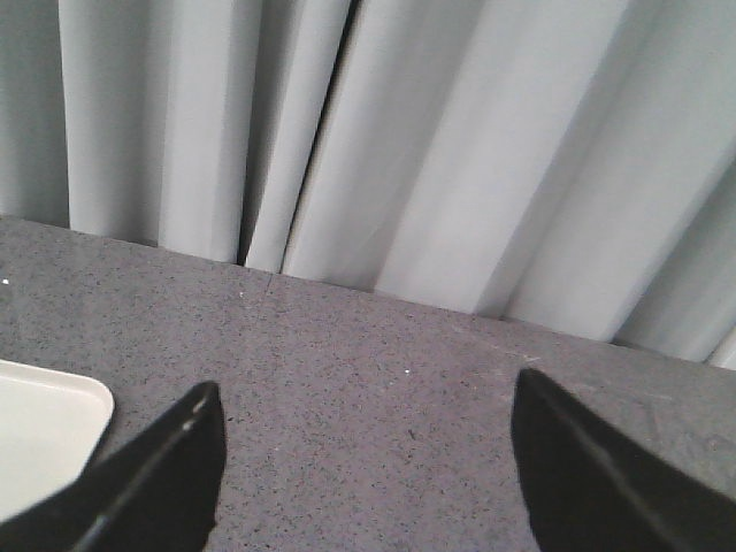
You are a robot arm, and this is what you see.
[INFO] point column 266, row 69 distance from lens: 0.546 meters
[INFO] spatial distance point column 266, row 69 to point column 565, row 372: 0.449 meters
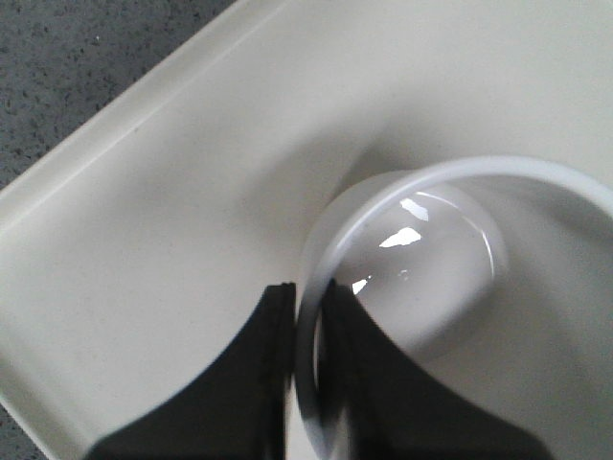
[INFO] point column 465, row 315 distance from lens: 0.186 meters
[INFO] spatial distance point column 562, row 77 to point column 443, row 404: 0.182 meters
